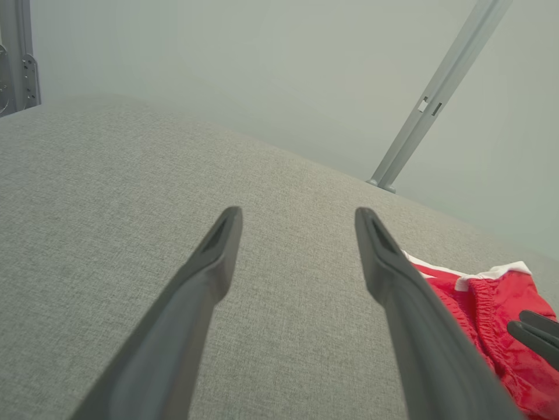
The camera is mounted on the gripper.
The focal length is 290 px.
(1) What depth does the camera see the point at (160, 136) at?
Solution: Approx. 0.349 metres
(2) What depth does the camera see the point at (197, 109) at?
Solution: Approx. 0.724 metres
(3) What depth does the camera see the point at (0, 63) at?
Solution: Approx. 0.662 metres
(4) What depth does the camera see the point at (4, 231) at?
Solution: Approx. 0.194 metres
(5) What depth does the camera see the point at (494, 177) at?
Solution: Approx. 0.762 metres
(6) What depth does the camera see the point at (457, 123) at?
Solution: Approx. 0.694 metres
